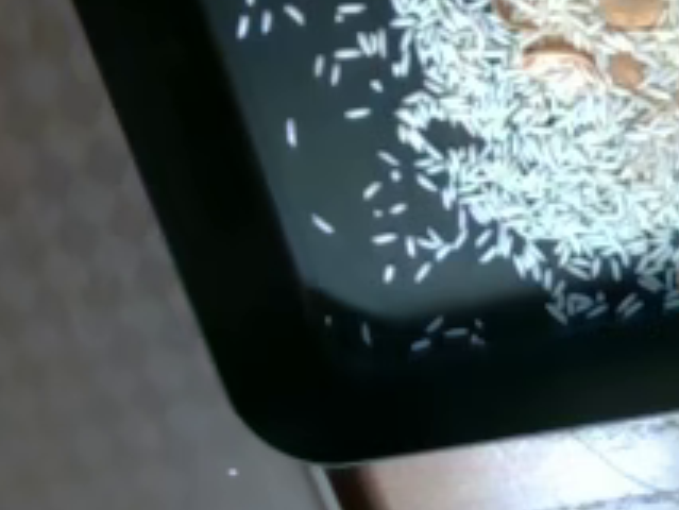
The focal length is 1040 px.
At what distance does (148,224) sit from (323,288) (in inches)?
2.08

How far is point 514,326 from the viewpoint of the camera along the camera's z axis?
0.282 m

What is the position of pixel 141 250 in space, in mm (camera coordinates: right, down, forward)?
(-54, -1, 313)

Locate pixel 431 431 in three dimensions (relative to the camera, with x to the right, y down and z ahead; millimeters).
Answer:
(25, 46, 268)

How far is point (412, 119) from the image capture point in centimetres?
27.1

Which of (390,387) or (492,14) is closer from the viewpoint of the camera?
(492,14)

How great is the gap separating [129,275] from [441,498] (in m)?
0.112

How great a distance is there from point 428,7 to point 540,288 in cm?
7.8

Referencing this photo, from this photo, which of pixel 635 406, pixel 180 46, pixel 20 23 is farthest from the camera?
pixel 20 23

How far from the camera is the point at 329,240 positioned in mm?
292

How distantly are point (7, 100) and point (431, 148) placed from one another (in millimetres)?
120

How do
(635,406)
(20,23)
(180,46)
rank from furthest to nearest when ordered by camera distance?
(20,23) → (180,46) → (635,406)

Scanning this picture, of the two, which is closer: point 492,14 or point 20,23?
point 492,14

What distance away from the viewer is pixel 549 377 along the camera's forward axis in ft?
0.878

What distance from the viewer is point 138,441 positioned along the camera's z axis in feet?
1.107

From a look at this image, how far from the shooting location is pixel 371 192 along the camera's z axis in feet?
0.928

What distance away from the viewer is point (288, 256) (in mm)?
296

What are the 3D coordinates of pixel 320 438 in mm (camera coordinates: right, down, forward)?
(-4, 48, 277)

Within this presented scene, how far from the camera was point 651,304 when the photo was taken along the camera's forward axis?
26.6cm

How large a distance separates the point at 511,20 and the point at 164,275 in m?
0.126

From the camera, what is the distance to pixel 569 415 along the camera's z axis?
0.826ft

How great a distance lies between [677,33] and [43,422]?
0.227 m

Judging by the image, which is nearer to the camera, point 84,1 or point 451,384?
point 84,1
